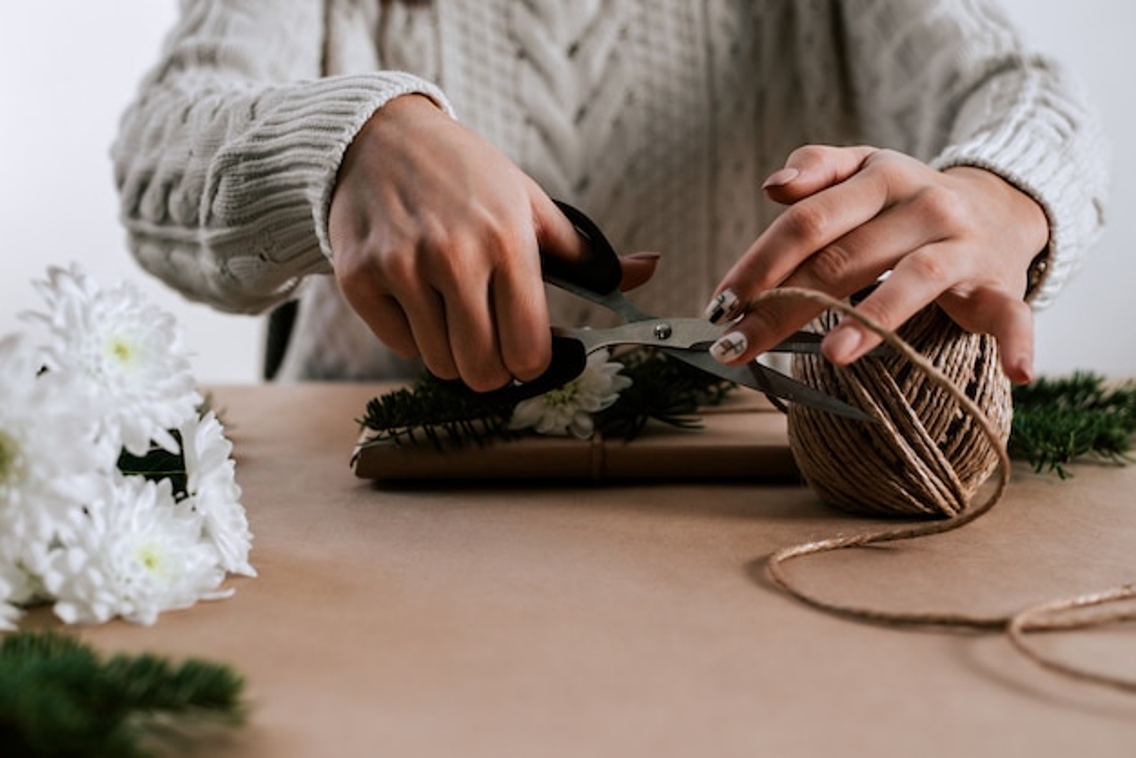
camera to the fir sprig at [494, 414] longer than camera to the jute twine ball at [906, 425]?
Yes
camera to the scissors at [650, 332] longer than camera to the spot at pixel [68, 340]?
Yes
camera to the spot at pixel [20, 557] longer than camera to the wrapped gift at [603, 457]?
No
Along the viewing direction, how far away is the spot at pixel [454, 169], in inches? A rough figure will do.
32
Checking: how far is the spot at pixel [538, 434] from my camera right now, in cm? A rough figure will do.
89
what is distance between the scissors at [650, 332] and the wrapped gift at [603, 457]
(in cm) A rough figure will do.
9
